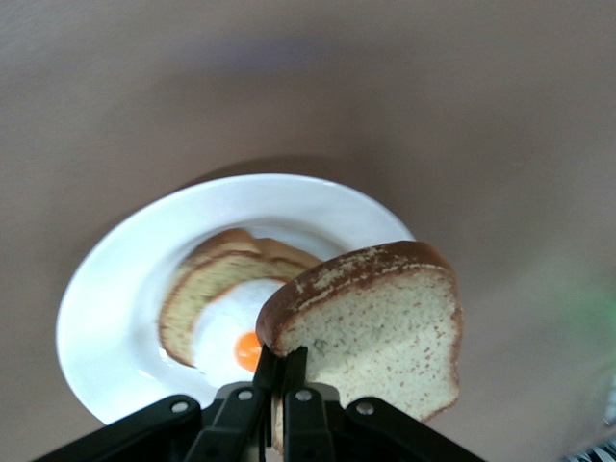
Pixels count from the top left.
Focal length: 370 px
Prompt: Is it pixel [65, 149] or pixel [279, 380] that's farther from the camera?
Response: Pixel [65, 149]

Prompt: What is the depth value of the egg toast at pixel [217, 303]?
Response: 21.0 cm

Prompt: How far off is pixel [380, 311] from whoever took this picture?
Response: 15.3 cm

